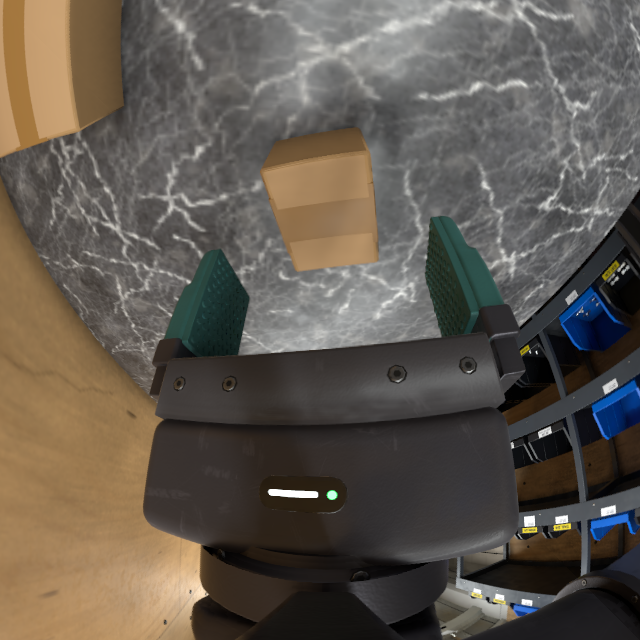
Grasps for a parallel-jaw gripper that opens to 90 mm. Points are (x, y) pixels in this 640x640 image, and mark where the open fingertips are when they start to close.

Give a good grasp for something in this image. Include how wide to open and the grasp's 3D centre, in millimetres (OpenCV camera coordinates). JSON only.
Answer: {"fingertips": [[268, 204], [387, 187]], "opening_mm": 78, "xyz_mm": [4, -79, 162]}

